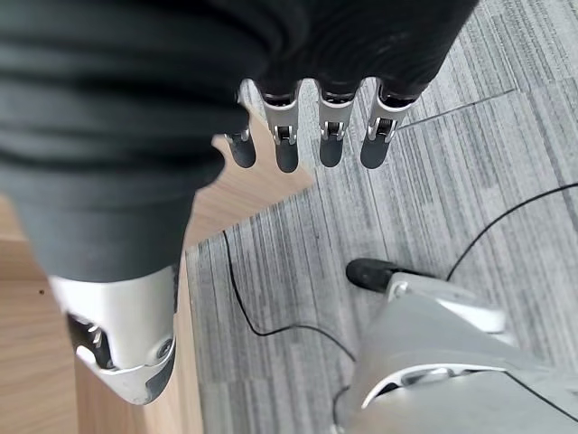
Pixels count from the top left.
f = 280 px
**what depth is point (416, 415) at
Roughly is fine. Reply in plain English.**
Point (416, 415) sits 0.15m from the camera.

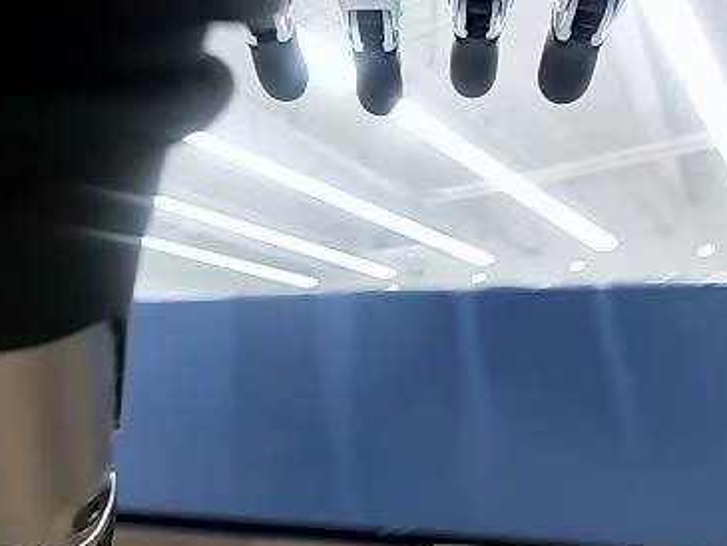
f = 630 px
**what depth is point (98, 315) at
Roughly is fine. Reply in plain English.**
Point (98, 315) sits 0.06m from the camera.

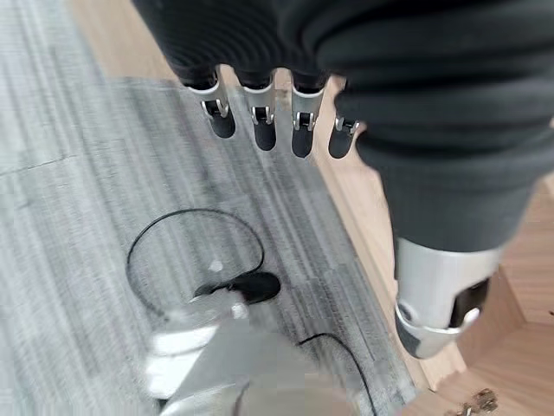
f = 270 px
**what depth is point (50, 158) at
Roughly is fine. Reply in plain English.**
Point (50, 158) sits 0.56m from the camera.

